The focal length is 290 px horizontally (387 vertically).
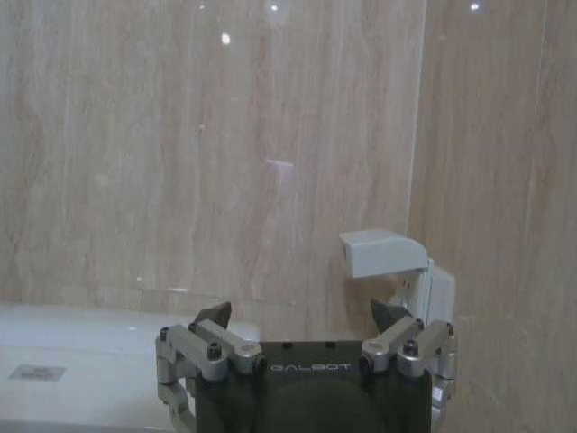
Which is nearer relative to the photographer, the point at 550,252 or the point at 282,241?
the point at 550,252

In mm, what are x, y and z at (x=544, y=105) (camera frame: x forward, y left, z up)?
(294, -257, 88)

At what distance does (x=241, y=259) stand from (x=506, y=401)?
390mm

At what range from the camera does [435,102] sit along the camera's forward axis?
0.495m

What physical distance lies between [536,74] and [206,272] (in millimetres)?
489

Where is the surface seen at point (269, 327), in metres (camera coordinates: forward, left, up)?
(0.520, 0.039, -0.143)

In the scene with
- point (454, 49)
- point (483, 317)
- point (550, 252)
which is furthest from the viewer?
point (454, 49)

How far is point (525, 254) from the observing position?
30.3cm

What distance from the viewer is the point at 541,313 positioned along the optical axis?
11.10 inches

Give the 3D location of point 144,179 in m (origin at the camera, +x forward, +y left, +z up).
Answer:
(0.499, 0.251, 0.053)

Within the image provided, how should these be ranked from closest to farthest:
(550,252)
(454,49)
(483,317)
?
(550,252) → (483,317) → (454,49)

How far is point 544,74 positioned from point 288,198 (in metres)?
0.354

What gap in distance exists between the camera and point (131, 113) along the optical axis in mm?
499

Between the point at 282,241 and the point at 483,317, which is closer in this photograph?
the point at 483,317

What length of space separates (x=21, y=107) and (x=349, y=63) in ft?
1.850

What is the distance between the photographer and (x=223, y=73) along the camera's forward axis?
0.514 m

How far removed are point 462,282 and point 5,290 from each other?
711mm

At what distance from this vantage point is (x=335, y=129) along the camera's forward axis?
1.725 ft

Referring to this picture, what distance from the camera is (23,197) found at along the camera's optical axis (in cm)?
48.3

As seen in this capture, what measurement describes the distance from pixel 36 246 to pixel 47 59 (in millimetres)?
237

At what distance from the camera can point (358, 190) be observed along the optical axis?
52.7cm

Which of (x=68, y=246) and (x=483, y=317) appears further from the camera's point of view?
(x=68, y=246)

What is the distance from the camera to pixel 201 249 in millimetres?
507
